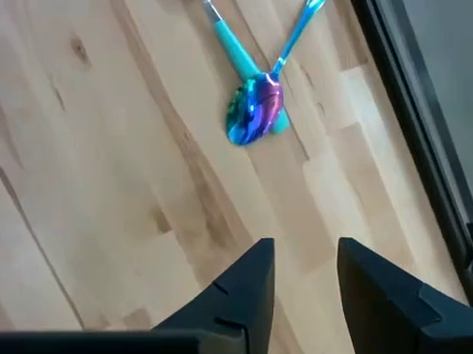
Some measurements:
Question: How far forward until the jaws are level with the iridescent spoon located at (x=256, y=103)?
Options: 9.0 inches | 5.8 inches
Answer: 9.0 inches

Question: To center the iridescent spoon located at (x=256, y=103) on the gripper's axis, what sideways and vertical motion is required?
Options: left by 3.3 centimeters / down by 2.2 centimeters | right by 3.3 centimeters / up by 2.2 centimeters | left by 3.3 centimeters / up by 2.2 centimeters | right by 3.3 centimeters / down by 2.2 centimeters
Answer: left by 3.3 centimeters / up by 2.2 centimeters

